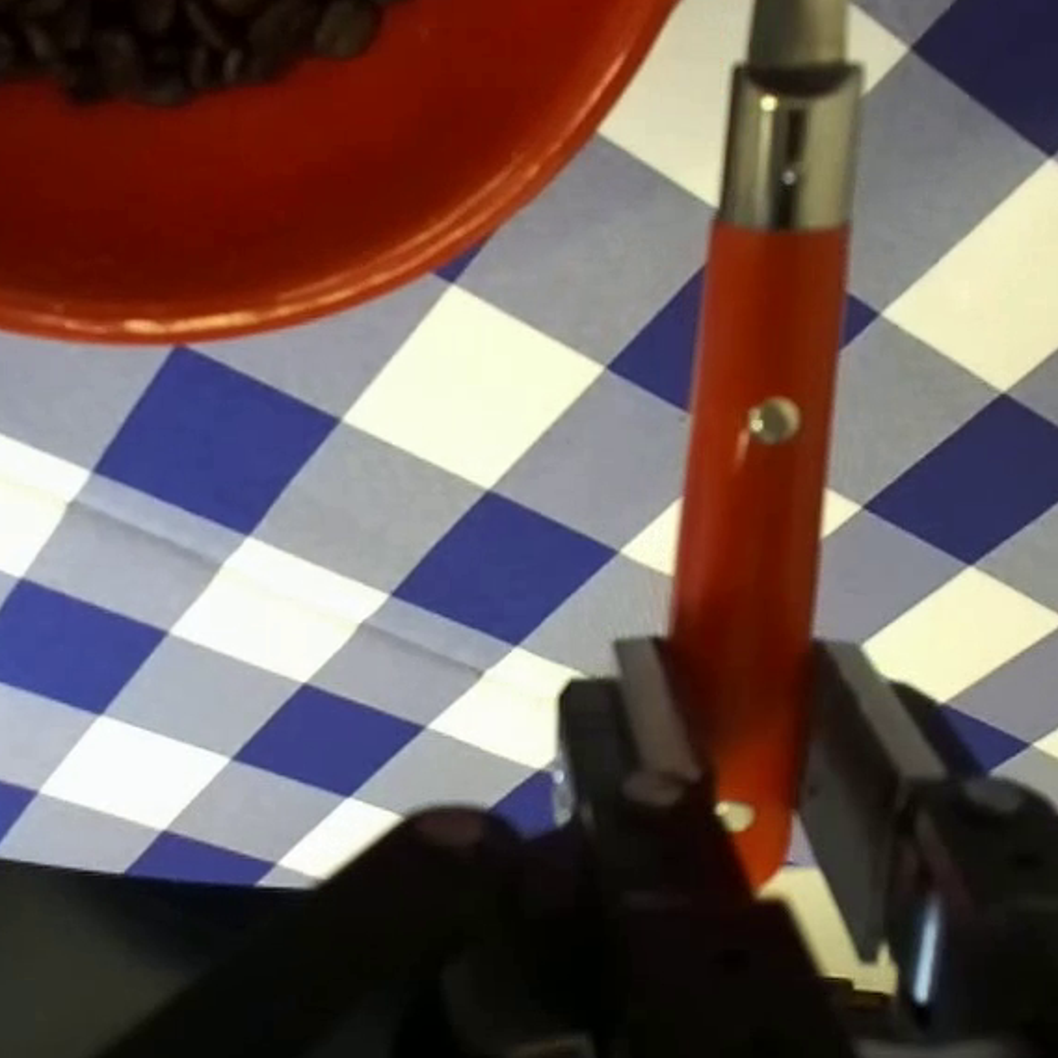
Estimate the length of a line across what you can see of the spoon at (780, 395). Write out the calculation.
Actual span ≈ 1.5 cm
Edges: (694, 388), (833, 400)
Apparent span = √((833 − 694)² + (400 − 388)²) = 140 px
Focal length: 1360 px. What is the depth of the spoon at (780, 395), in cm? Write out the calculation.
Depth = focal length × actual span / apparent span = 1360 × 1.5 / 140 = 14.6 cm
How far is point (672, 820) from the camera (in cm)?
12.4
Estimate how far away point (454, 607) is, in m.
0.357
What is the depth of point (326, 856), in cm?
44.6
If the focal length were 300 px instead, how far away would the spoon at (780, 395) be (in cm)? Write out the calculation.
Depth = focal length × actual span / apparent span = 300 × 1.5 / 140 = 3.2 cm
